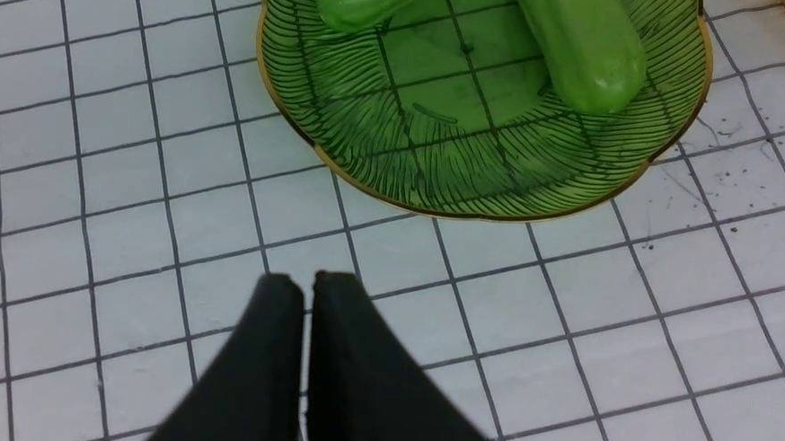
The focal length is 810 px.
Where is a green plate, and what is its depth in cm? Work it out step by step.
Position in the image: (447, 155)
Endpoints: (258, 30), (709, 35)
Apparent span = √((709 - 258)² + (35 - 30)²) = 451 px
True span ≈ 24.4 cm
Depth = focal length · true span / apparent span = 810 · 24.4 / 451 = 43.8 cm
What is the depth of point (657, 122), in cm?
42.9
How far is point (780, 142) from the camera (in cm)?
44.8
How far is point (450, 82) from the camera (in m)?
0.48
